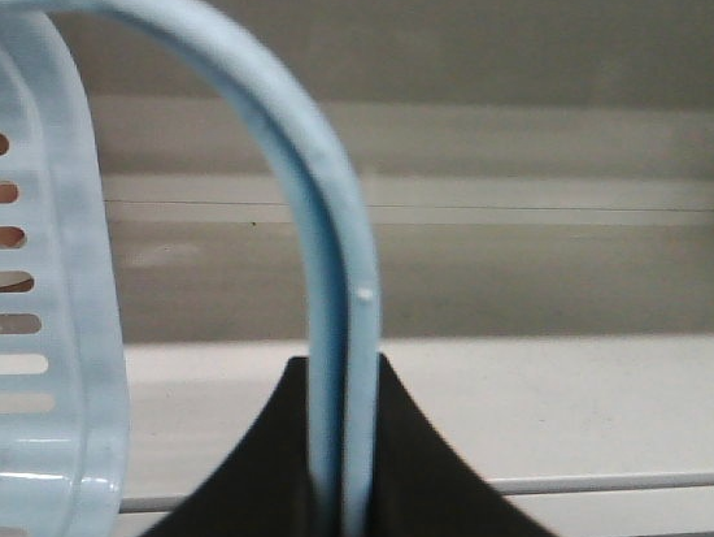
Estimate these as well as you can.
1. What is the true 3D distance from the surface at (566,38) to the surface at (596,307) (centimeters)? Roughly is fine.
Around 25 cm, point to point.
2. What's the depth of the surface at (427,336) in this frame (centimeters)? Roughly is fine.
Close to 46 cm.
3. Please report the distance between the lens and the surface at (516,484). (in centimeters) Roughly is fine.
Somewhere near 36 cm.
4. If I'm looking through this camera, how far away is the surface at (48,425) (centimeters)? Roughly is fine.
About 26 cm.
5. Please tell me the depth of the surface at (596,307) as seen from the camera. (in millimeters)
I'd estimate 519 mm.
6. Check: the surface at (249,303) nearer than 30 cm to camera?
No.
